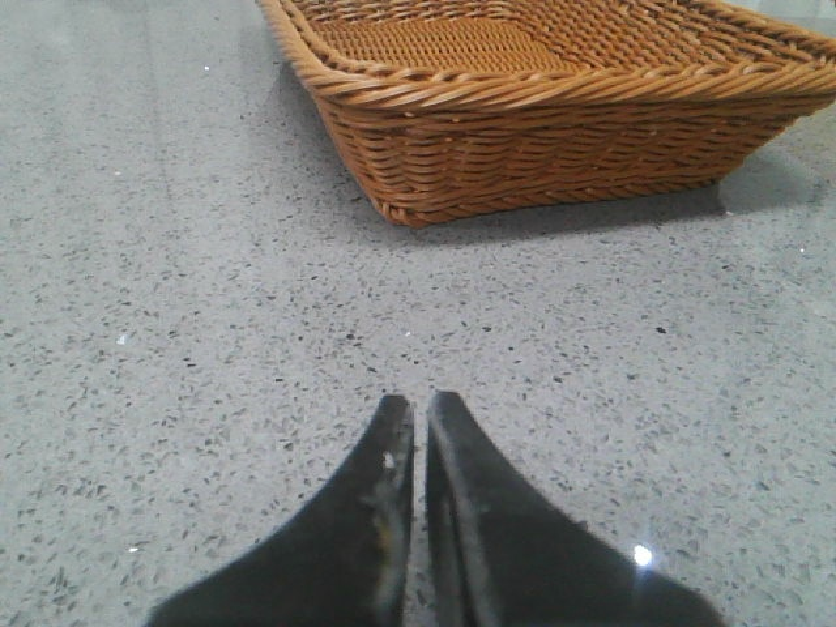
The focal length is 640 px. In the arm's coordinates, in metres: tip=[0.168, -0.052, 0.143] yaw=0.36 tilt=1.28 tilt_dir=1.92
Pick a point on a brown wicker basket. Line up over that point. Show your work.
Brown wicker basket: pixel (549, 144)
Spot straight below the gripper: (398, 584)
Error right in the image ≈ 0.048 m
Error up in the image ≈ 0.148 m
Image right, in the arm's axes = (cos(yaw), sin(yaw)) = (cos(0.36), sin(0.36)) = (0.936, 0.352)
Image up, in the arm's axes = (-sin(yaw), cos(yaw)) = (-0.352, 0.936)
Move = error right * image right + error up * image up = 0.048 * (0.936, 0.352) + 0.148 * (-0.352, 0.936) = (-0.007, 0.155) m
Target = tip + move = (0.168, -0.052) + (-0.007, 0.155) = (0.161, 0.103) m
Distance to move = sqrt((-0.007)^2 + 0.155^2) = 0.155 m
Lined up before the move (within 0.02 m)? 0.155 >= 0.02, so no
